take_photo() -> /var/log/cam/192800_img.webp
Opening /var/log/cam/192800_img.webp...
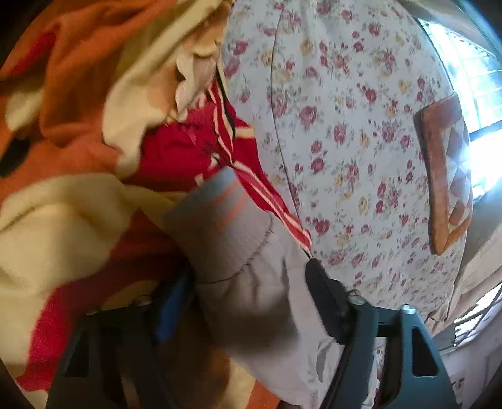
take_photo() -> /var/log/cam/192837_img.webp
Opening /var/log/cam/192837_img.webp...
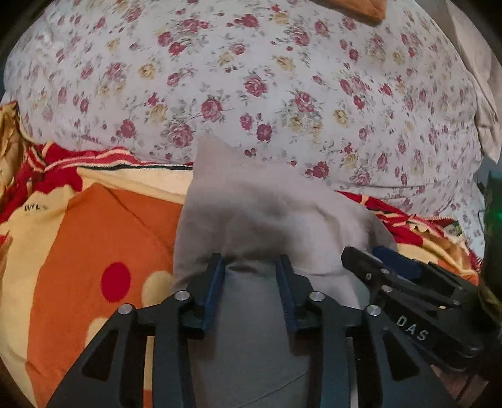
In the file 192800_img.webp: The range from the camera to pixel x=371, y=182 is 0.274 m.
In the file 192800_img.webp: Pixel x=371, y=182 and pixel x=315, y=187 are 0.110 m apart.
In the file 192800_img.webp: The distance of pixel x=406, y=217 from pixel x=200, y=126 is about 0.410 m.
